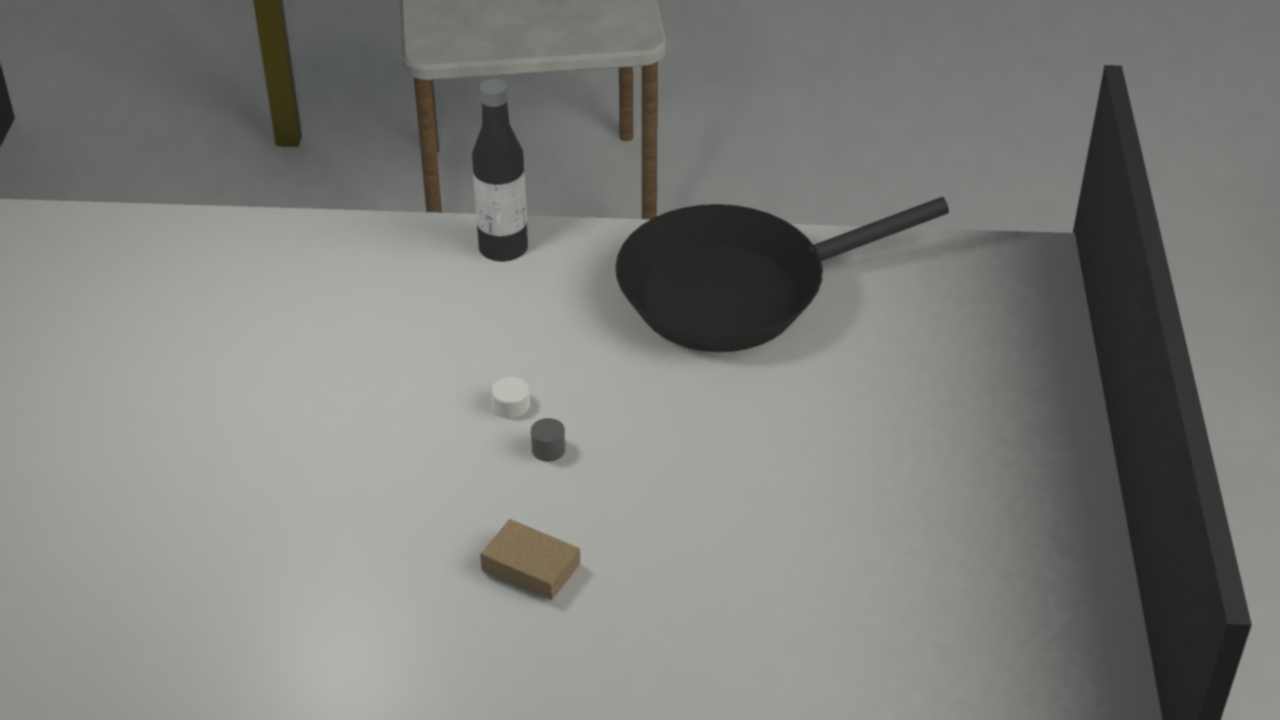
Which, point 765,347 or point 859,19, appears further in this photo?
point 859,19

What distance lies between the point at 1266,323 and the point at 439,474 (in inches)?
74.42

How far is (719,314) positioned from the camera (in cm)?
225.6

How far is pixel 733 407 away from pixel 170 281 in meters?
0.692

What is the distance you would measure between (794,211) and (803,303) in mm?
1432

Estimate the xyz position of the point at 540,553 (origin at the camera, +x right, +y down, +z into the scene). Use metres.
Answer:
(-0.100, 0.194, 1.955)

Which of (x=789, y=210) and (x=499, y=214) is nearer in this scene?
(x=499, y=214)

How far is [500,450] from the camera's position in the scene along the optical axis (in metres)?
2.098

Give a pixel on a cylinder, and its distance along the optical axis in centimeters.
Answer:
(510, 397), 212.2 centimeters

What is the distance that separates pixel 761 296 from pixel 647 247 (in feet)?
0.492

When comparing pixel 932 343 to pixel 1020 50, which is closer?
pixel 932 343

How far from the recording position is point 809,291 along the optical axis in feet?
7.384

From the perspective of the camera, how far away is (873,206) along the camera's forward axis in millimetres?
3667

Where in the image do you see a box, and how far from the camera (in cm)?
(530, 559), 194.9 cm

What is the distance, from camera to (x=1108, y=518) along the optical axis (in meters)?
2.024

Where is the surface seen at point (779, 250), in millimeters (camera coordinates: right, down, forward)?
(166, -130, 2322)

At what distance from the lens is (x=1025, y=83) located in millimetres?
3966

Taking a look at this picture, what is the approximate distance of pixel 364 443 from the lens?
2106 millimetres

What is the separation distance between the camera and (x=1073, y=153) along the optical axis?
3790 millimetres
